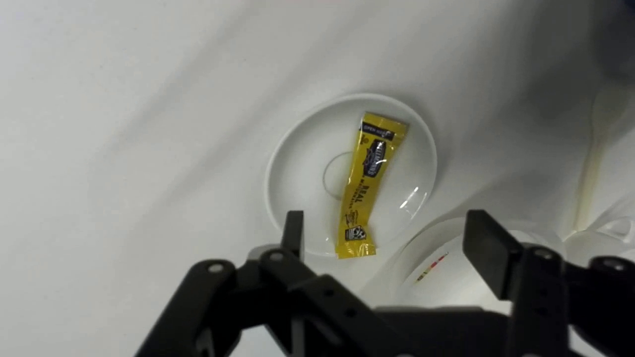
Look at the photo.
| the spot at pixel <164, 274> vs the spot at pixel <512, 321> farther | The spot at pixel <164, 274> |
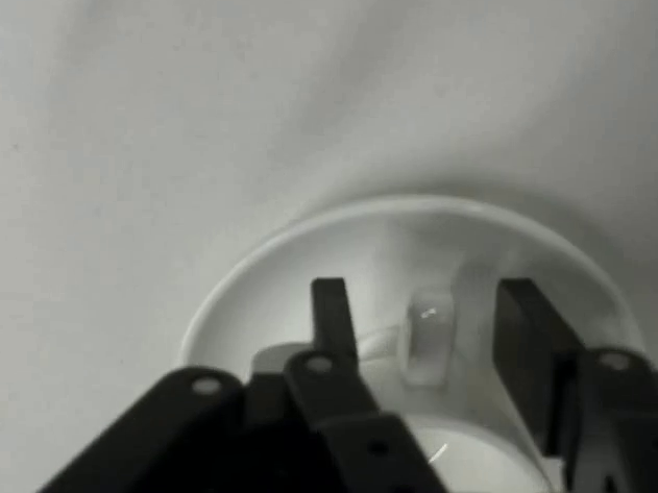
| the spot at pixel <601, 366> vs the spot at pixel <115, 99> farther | The spot at pixel <115, 99> |
